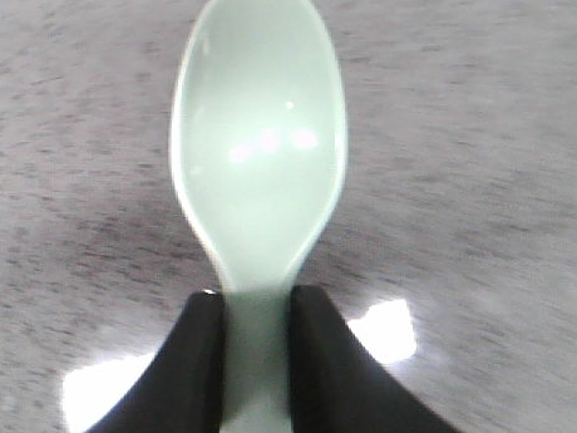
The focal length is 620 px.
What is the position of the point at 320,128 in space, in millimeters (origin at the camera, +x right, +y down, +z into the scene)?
(6, -16, 113)

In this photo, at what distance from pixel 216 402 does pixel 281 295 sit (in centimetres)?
2.4

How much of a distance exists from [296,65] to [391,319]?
14.7 cm

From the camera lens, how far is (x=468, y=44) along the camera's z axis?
0.241 metres

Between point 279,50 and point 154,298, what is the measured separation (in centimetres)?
14.0

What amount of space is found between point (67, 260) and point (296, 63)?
0.483ft

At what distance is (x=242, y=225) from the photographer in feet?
0.372

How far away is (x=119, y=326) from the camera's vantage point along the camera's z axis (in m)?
0.225

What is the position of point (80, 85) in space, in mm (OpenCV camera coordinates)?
(-77, -48, 224)

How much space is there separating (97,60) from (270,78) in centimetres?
13.7

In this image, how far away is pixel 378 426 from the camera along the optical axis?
0.076 metres

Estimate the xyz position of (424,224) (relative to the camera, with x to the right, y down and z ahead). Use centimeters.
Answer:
(5.1, 0.3, 23.8)

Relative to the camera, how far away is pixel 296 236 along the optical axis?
4.47 inches

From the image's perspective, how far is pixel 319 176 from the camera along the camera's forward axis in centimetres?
11.3

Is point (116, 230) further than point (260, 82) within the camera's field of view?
Yes

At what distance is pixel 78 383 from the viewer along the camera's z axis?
224 mm

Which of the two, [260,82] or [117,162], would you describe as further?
[117,162]

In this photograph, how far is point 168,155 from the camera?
0.228 metres

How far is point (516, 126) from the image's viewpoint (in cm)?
24.2

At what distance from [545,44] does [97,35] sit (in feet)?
0.560

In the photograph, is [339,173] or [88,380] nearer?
[339,173]
